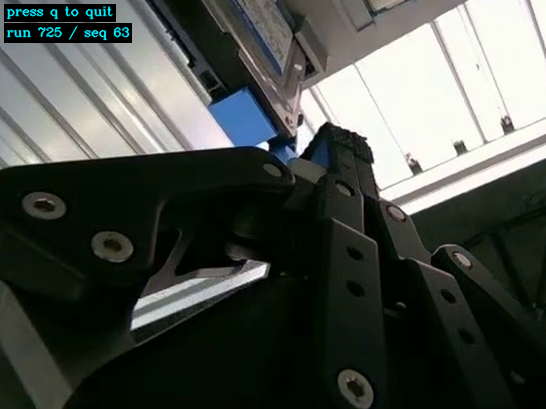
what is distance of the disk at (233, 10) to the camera It's about 21.5 centimetres away.
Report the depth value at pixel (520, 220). About 134.1 centimetres.
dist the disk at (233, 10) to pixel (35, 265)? 17.5 centimetres
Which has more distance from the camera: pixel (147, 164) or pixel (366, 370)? Pixel (147, 164) sits farther back.
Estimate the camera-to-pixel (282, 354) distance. Roughly 7.4 centimetres.
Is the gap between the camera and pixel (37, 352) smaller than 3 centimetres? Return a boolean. False
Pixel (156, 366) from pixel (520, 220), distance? That's roughly 147.4 centimetres.
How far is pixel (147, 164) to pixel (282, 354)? I get 4.5 centimetres.
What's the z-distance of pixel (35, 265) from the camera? 7.1 centimetres.
